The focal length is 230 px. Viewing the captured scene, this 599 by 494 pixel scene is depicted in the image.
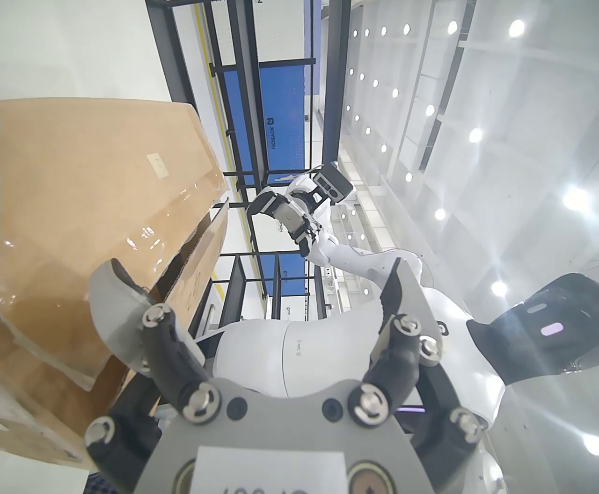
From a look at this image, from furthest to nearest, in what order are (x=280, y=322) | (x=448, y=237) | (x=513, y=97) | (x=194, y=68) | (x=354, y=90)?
(x=354, y=90)
(x=448, y=237)
(x=513, y=97)
(x=194, y=68)
(x=280, y=322)

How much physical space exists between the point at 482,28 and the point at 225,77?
4720mm

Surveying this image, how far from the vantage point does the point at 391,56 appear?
5.237m

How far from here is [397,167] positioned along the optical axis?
5891mm

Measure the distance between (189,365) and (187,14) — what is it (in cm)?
275.5

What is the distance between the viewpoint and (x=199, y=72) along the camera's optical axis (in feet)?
6.504

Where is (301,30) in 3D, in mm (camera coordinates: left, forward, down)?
(-147, 2034, -2116)

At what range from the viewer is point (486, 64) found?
3.673m

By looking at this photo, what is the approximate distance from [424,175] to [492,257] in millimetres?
2396

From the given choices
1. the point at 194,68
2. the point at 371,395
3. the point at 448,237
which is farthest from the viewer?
the point at 448,237

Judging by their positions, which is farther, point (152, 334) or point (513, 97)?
point (513, 97)

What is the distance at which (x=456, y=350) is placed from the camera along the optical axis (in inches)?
15.89

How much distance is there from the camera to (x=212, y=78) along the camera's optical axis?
2.273m

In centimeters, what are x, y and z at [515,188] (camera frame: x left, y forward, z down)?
(-405.9, 369.3, -110.4)

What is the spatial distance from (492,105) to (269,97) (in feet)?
14.154

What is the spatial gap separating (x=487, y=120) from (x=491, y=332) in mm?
5500

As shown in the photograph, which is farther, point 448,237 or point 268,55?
point 448,237

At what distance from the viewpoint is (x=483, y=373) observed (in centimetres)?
39.7

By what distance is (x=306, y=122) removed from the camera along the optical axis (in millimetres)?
2633

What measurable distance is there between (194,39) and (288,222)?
243.9 centimetres

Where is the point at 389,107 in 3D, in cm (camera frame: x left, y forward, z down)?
(-269.9, 571.9, -375.3)

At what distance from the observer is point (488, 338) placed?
437 millimetres

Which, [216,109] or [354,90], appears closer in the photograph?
[216,109]
